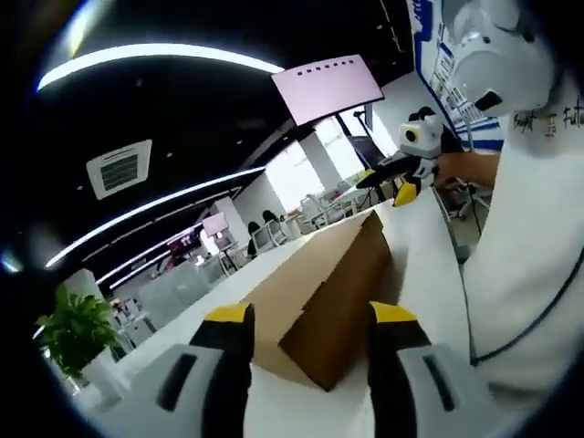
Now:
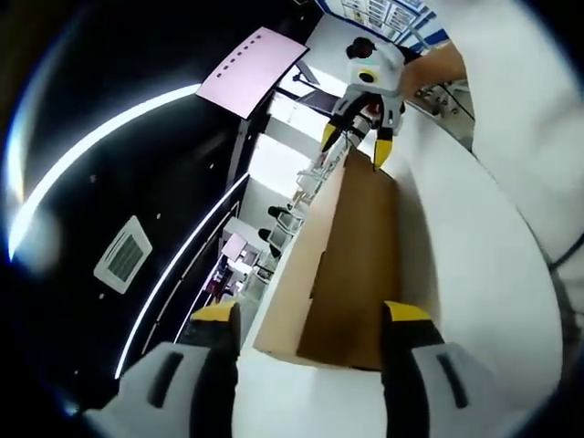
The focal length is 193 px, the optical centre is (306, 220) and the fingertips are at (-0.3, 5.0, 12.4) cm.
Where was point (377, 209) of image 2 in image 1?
[368, 269]
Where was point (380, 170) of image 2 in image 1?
[382, 236]
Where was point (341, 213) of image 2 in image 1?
[346, 259]
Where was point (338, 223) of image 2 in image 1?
[340, 265]
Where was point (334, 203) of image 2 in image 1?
[344, 249]
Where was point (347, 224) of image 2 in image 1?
[345, 268]
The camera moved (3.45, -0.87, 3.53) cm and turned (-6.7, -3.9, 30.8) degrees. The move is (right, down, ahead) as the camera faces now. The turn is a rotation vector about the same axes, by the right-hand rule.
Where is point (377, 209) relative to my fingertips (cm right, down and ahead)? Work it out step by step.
Same point in image 1: (368, 269)
Lens distortion: too large to triangulate
Estimated depth ≈ 22.3 cm
Right of the camera ≈ 8.6 cm
Down from the camera ≈ -1.4 cm
Offset = (right, down, depth) - fingertips = (8.6, -1.4, 22.3) - (-0.3, 5.0, 12.4) = (8.9, -6.4, 9.9) cm
Would the fingertips close on that exact spot? no
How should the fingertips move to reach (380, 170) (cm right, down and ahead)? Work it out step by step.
Same point in image 1: (382, 236)
Lens distortion: small
With the camera's turn undone = (382, 236) rotated by (6.7, 3.9, -30.8) degrees = (389, 168)
Shift in x = 389 - 380 = 9 px, too small to triangulate
Estimated depth ≈ 29.5 cm
Right of the camera ≈ 12.1 cm
Down from the camera ≈ -8.4 cm
Offset = (right, down, depth) - fingertips = (12.1, -8.4, 29.5) - (-0.3, 5.0, 12.4) = (12.4, -13.4, 17.1) cm
Would the fingertips close on that exact spot? no
